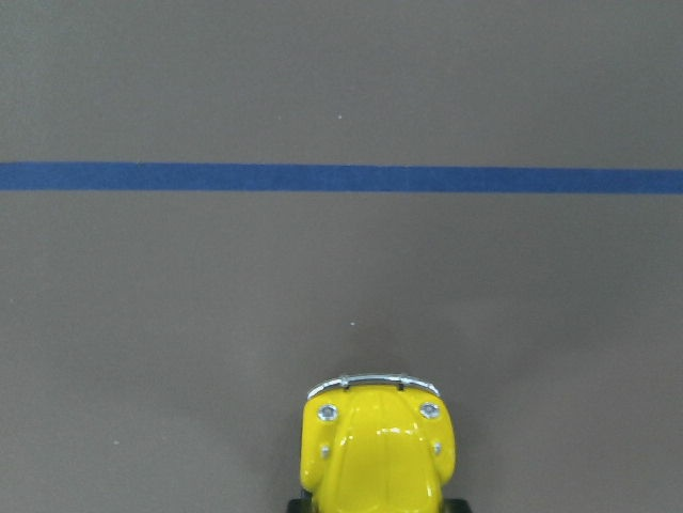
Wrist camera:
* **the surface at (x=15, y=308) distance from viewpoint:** 169 mm
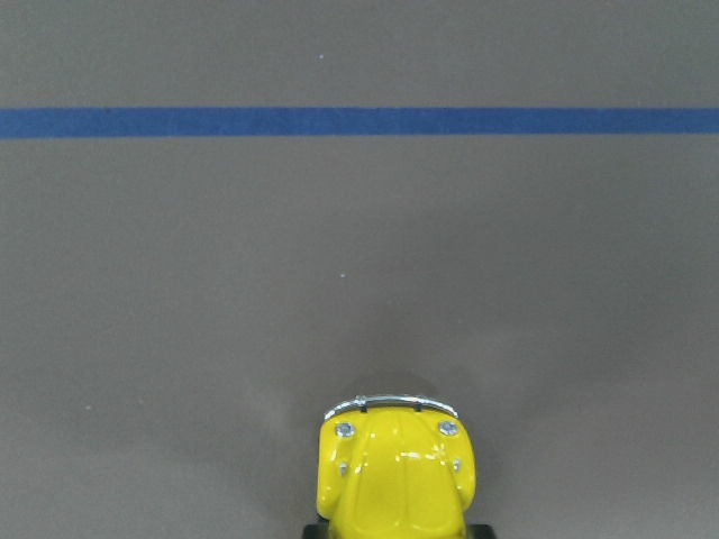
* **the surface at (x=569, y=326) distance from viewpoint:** 190 mm
